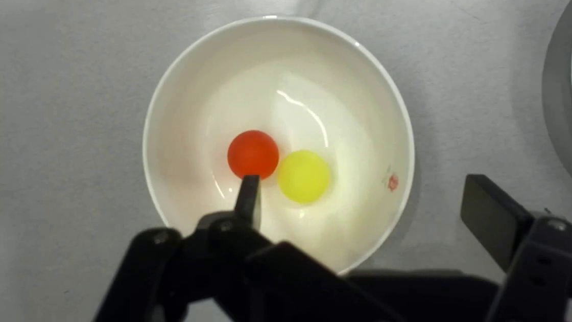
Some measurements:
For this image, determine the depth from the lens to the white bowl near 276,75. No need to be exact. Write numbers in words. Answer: eleven inches
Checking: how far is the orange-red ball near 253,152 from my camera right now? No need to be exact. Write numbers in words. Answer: eleven inches
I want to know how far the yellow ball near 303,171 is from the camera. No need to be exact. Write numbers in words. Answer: twelve inches
